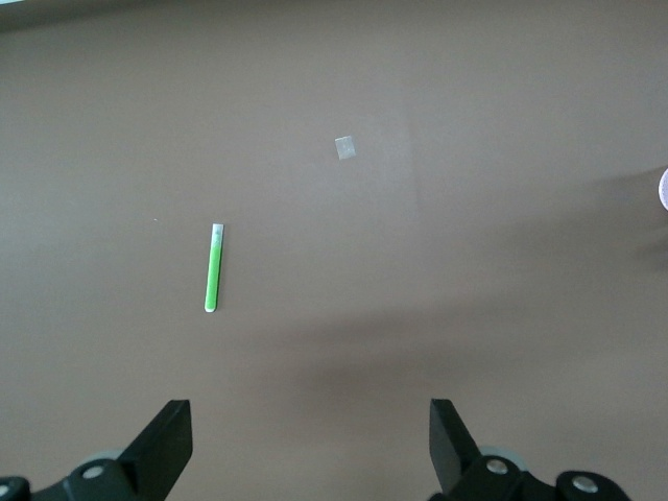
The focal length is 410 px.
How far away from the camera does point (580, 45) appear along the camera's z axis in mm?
544

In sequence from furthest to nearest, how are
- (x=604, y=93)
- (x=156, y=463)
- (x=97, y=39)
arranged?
(x=97, y=39) > (x=604, y=93) > (x=156, y=463)

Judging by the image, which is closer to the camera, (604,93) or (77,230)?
(604,93)

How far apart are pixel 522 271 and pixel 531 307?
0.053 m

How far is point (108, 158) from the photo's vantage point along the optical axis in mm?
605

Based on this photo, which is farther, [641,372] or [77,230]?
[77,230]

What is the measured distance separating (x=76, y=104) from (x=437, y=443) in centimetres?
69.5

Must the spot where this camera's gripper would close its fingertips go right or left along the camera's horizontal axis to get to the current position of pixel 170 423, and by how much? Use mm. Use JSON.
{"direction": "left", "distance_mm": 44}

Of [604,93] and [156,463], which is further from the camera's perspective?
[604,93]

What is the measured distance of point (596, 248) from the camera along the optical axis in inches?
22.08

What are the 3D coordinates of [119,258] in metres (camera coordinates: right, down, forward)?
(-0.333, 0.005, 0.615)

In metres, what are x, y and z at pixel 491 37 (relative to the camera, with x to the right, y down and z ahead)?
(0.212, -0.300, 0.552)

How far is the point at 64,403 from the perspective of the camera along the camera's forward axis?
63.8 centimetres

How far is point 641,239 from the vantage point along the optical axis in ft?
1.823

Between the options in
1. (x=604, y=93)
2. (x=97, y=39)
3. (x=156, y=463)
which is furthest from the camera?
(x=97, y=39)

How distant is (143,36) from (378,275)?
49.1 centimetres

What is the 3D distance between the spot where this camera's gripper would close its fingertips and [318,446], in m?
0.501

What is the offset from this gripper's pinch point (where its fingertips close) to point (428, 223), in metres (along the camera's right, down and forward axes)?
(0.140, -0.107, 0.412)

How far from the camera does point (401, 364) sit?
59.3 centimetres

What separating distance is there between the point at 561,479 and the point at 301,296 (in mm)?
511

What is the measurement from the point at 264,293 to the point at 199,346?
130 mm

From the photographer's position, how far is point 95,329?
0.626 meters

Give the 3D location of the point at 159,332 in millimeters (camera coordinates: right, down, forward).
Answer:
(-273, 119, 618)

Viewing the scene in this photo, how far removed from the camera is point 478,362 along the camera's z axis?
0.584 meters

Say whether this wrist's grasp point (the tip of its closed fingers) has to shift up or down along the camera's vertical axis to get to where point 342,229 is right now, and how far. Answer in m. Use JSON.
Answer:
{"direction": "up", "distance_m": 0.100}

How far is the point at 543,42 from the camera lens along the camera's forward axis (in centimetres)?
54.7

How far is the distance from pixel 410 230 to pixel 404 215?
23 mm
